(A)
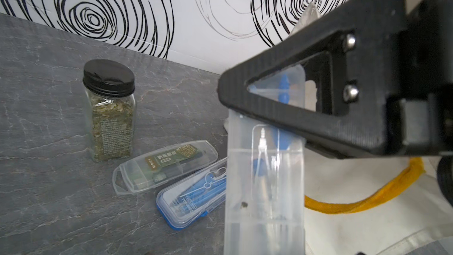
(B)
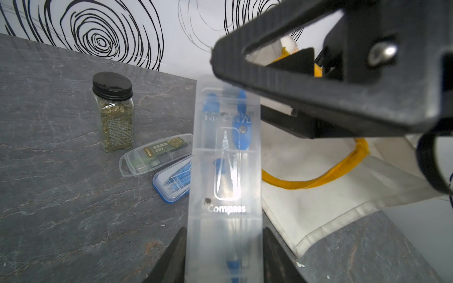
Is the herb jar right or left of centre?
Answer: left
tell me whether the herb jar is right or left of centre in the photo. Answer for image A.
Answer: left
